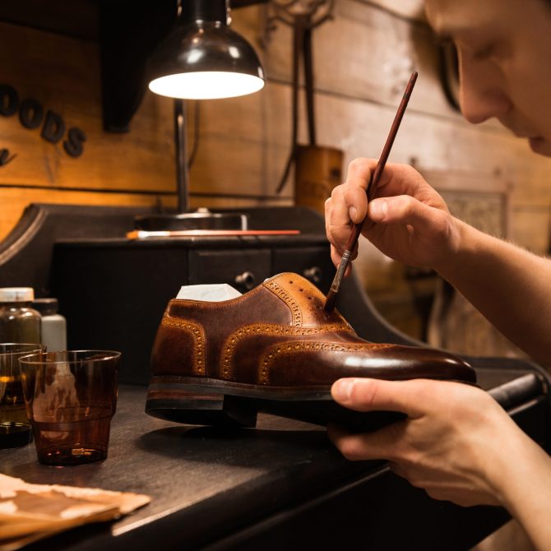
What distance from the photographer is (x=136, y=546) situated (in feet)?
1.81

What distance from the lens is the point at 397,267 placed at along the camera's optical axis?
2496mm

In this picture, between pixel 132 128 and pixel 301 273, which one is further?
pixel 132 128

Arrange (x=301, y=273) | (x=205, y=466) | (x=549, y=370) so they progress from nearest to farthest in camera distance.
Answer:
(x=205, y=466)
(x=301, y=273)
(x=549, y=370)

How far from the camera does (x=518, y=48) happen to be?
0.64 m

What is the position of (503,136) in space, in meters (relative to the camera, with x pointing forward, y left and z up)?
(3.12, -0.99, 0.60)

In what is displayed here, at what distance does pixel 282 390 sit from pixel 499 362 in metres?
0.60

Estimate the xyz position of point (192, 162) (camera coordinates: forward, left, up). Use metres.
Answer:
(1.71, 0.20, 0.27)

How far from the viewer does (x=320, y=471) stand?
72 cm

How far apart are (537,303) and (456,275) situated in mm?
148

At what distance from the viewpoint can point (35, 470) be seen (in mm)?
712

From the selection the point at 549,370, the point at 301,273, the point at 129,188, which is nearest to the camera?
the point at 301,273

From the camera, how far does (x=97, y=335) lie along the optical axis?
1222mm

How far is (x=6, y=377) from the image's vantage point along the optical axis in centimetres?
82

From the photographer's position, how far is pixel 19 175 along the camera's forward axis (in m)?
1.35

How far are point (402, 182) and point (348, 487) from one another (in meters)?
0.45

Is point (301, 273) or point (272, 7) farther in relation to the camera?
point (272, 7)

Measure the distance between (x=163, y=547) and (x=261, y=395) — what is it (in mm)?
237

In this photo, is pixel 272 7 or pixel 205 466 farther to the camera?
pixel 272 7

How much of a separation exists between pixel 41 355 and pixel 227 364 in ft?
0.65

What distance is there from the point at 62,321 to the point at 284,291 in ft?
1.52

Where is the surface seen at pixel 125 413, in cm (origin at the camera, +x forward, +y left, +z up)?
(97, 20, -18)

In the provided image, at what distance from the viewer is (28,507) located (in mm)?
569
